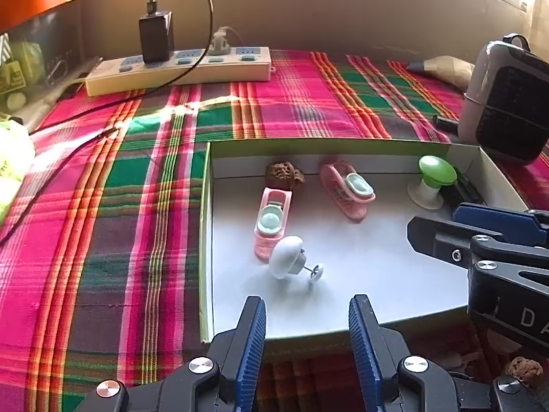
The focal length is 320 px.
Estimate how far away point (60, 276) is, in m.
0.162
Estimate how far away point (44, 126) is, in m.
0.276
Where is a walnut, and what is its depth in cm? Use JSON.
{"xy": [281, 175], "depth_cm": 21.1}
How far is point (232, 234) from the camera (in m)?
0.201
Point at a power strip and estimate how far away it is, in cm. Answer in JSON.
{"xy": [244, 64], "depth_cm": 34.8}
